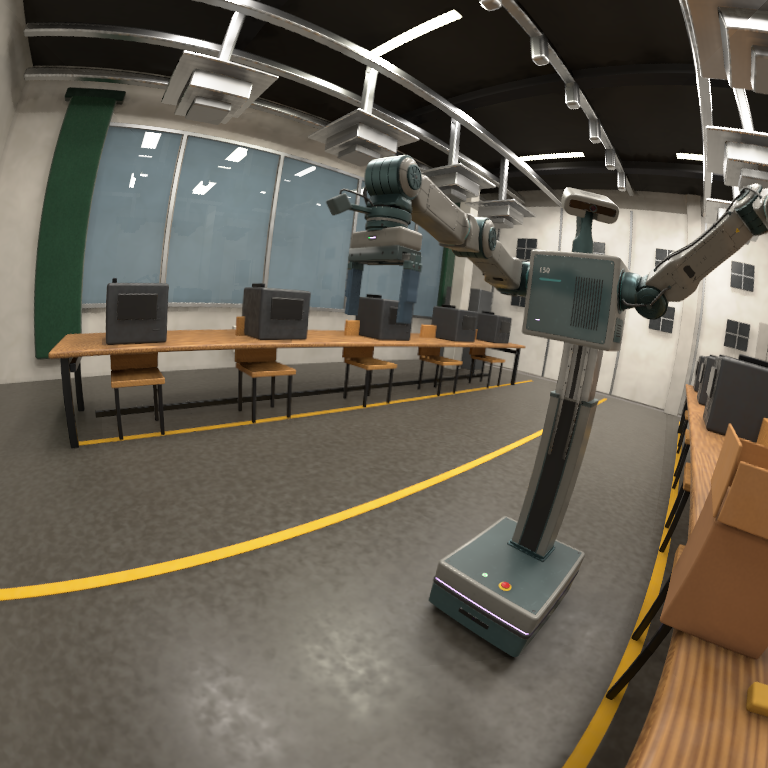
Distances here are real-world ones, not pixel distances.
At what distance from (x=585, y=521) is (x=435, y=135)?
20.863ft

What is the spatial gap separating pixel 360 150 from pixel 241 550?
3841 millimetres

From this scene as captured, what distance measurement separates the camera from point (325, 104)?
177.51 inches

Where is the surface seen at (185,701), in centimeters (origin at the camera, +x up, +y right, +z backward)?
(-96.2, -60.1, -66.6)

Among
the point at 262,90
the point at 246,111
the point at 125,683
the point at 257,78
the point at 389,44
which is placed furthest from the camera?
the point at 246,111

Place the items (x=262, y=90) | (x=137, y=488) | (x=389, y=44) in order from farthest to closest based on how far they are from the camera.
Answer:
1. (x=389, y=44)
2. (x=262, y=90)
3. (x=137, y=488)

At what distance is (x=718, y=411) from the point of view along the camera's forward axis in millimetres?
1472

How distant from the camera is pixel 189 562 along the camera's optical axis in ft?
4.230

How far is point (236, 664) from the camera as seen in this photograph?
868mm

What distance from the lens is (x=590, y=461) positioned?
2.948 metres

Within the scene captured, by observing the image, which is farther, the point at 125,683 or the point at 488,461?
the point at 488,461

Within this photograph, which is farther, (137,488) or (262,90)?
(262,90)

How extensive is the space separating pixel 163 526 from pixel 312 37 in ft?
13.954

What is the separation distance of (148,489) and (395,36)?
4.937 meters

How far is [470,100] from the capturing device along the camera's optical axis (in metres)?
3.751

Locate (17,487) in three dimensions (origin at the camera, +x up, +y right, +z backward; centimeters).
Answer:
(-63.4, -224.4, -131.4)

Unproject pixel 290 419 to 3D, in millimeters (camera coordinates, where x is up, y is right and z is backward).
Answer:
(-335, -881, -3307)

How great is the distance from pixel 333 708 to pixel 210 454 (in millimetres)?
1985

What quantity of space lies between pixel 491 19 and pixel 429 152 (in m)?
4.070

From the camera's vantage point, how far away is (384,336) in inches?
154.79

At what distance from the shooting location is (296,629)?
1081mm

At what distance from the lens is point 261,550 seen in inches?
58.83

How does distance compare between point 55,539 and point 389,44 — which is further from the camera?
point 389,44
